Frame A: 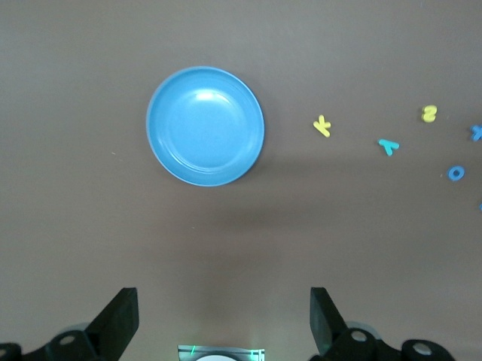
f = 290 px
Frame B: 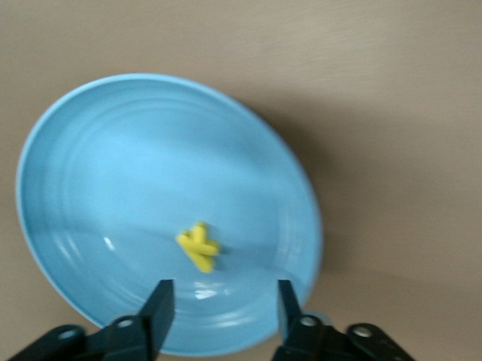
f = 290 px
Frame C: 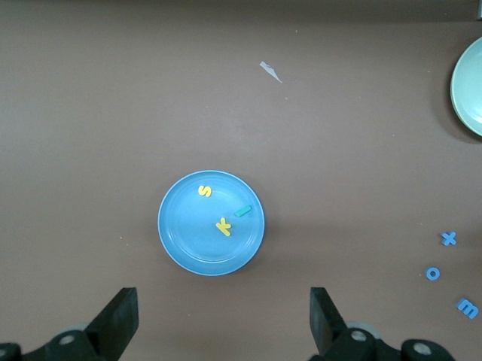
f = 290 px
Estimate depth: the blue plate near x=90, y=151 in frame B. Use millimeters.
189
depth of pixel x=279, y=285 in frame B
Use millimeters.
150
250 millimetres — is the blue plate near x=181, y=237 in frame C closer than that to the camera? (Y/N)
N
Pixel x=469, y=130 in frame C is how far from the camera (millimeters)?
545
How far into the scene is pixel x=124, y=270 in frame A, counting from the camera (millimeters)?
601
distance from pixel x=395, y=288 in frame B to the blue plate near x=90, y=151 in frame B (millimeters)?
225
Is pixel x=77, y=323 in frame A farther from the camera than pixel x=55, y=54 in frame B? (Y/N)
Y
